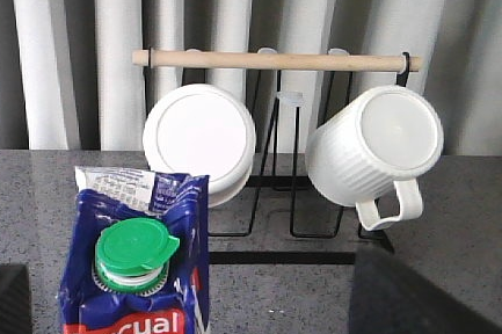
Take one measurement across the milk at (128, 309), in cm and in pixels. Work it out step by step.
True size ≈ 6.1 cm
Edges: (59, 309), (209, 309)
Size in the image = 209 − 59 = 150 px
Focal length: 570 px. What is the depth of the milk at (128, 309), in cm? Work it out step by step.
Depth = focal length × true size / size in the image = 570 × 6.1 / 150 = 23.2 cm
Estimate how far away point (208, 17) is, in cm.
61.9
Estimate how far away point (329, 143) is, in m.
0.462
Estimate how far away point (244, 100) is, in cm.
63.4
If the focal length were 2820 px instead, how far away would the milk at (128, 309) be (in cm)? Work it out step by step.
Depth = focal length × true size / size in the image = 2820 × 6.1 / 150 = 114.7 cm
